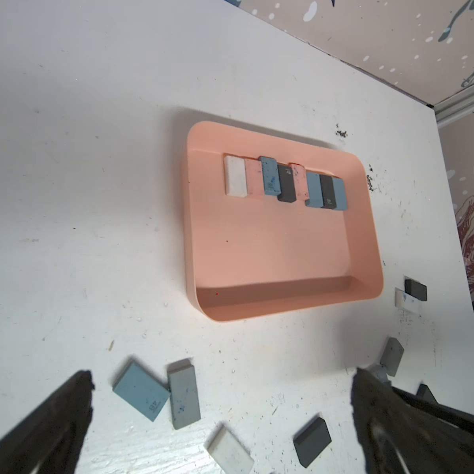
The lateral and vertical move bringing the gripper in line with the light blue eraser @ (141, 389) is 6.7 cm left and 12.6 cm down.
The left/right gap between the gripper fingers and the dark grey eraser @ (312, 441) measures 10.2 cm right.
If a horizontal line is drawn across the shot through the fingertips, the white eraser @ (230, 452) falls below it.
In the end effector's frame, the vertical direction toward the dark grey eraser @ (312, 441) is down.
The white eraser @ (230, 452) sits 21.2 cm from the gripper's fingertips.
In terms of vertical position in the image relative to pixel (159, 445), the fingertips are further up.
